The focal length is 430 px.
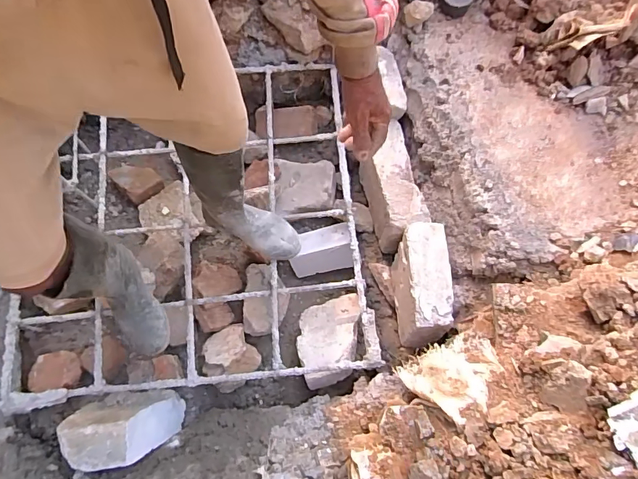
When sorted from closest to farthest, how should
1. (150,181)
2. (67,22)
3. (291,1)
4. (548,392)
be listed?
(67,22) → (548,392) → (291,1) → (150,181)

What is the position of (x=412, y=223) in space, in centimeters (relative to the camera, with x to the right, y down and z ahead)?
(24.0, -3.9, 109.1)

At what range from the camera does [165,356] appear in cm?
120.4

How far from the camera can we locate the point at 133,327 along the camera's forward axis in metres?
0.992

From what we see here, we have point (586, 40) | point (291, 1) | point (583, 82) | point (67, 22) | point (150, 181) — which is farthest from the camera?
point (150, 181)

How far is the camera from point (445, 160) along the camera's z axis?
1126 millimetres

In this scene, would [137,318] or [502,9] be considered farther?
[502,9]

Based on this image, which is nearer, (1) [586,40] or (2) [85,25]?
(2) [85,25]

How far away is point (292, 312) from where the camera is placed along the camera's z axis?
1.299m

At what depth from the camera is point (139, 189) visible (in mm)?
1355

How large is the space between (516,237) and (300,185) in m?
0.662

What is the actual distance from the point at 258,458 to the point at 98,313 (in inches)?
21.05

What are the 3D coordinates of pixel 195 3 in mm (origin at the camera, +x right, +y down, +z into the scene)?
(-158, -303, 591)

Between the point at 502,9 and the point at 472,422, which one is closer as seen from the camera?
the point at 472,422

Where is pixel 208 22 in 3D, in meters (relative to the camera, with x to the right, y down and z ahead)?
(-0.148, -0.291, 0.617)

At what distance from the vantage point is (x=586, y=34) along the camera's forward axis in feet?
3.288

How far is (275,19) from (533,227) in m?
0.938

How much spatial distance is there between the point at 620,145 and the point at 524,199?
0.328 metres

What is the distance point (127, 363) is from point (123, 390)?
113 millimetres

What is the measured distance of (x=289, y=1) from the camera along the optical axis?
124.4cm

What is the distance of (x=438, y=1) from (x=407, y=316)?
85.5 centimetres

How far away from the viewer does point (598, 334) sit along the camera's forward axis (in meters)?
0.766

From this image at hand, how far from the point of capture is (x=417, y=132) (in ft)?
3.925
